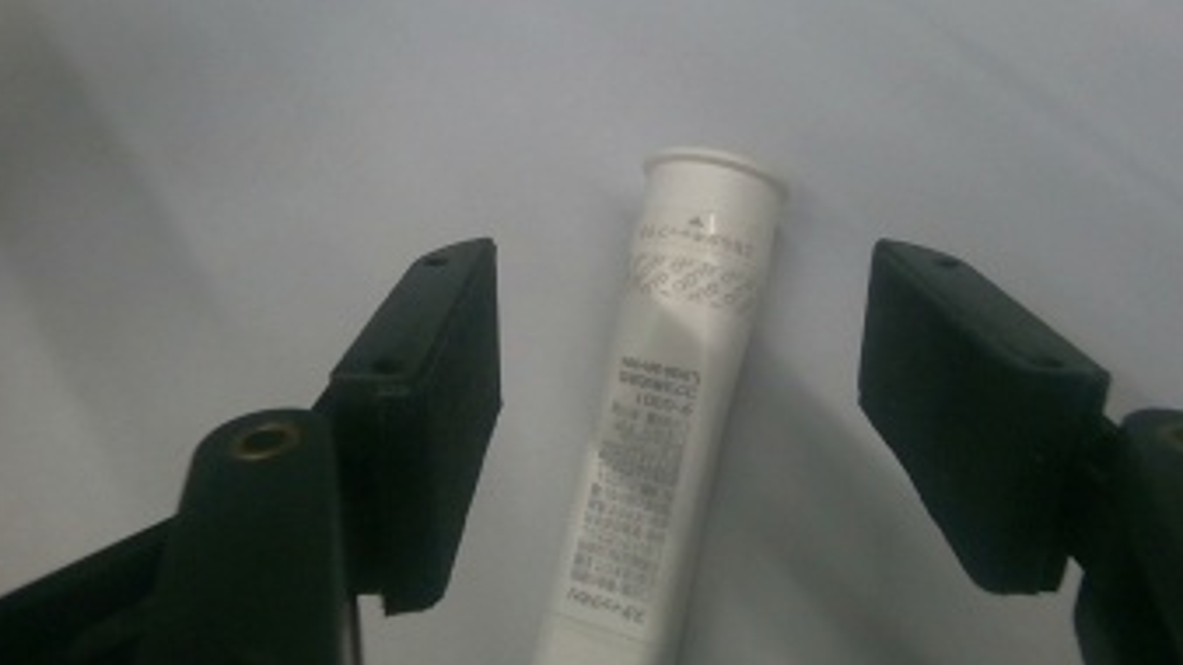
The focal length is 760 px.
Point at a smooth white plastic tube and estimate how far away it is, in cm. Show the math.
Location: (670, 421)
Edges: (602, 404), (722, 431)
Apparent size = √((722 - 602)² + (431 - 404)²) = 123 px
Physical size ≈ 2.0 cm
Depth = focal length × physical size / apparent size = 760 × 2.0 / 123 = 12.4 cm
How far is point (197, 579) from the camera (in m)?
0.05
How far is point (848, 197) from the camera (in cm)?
14.6
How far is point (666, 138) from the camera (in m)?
0.16
